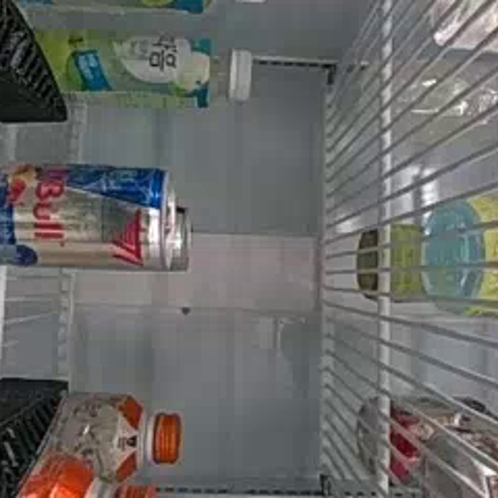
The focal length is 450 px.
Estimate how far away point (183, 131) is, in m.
0.512
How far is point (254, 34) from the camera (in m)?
0.437
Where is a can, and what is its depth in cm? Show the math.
Pixel: (25, 214)
Endpoints: (25, 265), (30, 165)
Apparent size = sqrt((30 - 25)**2 + (265 - 165)**2) = 100 px
Physical size ~ 4.8 cm
Depth = focal length * physical size / apparent size = 450 * 4.8 / 100 = 21.6 cm
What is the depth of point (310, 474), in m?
0.493
